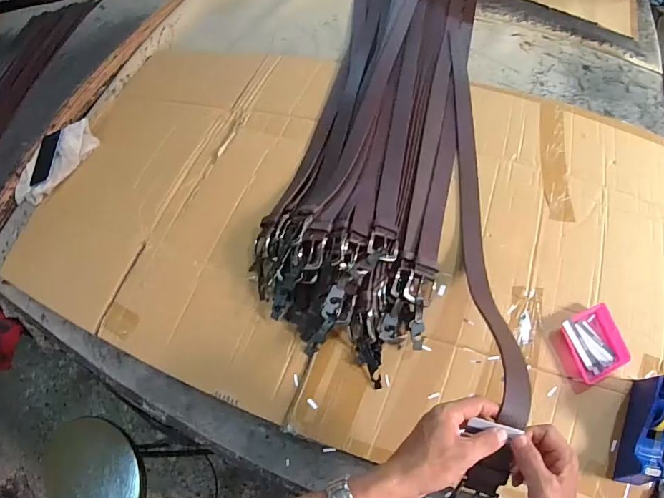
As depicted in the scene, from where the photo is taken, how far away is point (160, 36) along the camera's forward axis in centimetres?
112.6

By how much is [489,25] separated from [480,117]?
1.276ft

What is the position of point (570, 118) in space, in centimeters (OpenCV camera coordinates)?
(50.1, -27.6, 79.9)

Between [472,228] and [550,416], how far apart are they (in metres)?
0.33

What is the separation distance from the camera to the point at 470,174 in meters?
0.76

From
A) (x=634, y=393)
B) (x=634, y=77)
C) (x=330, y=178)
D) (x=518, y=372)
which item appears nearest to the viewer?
(x=518, y=372)

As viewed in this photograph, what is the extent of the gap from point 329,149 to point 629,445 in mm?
726

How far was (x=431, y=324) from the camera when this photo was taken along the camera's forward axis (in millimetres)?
652

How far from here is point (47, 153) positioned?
0.92 metres

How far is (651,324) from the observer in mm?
569

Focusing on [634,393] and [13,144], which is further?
[13,144]

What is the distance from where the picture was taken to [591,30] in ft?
3.11

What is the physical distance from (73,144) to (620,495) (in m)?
1.28

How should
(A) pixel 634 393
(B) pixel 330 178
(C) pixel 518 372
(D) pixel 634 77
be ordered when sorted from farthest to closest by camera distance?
(D) pixel 634 77 → (B) pixel 330 178 → (A) pixel 634 393 → (C) pixel 518 372

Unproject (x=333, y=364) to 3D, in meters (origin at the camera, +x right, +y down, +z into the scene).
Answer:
(0.003, 0.171, 0.638)

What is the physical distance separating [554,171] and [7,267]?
118.6 centimetres

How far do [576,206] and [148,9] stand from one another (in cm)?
128.1

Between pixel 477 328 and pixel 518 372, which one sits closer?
pixel 518 372

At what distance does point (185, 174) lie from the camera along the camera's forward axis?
0.87m

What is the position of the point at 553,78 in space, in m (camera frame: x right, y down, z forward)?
(0.516, -0.401, 0.883)

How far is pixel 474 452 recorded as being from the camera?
0.34m

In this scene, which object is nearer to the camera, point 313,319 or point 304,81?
point 313,319

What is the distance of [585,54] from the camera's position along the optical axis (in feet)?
3.02
